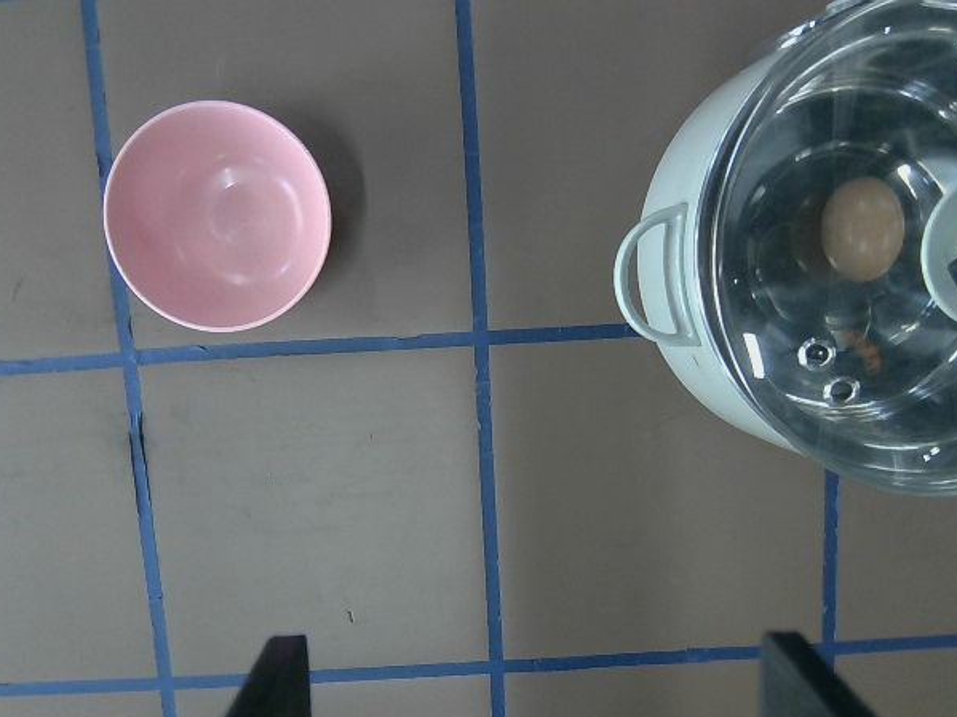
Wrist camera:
For the fingertips to be even with the small pink bowl at <218, 200>, the arm must advance 33.3cm.
For the fingertips to be even with the tan egg at <863, 216>, the arm must advance 27.5cm.
Seen from the wrist camera, the tan egg at <863, 216> sits off the gripper axis vertically, at 12.6cm up.
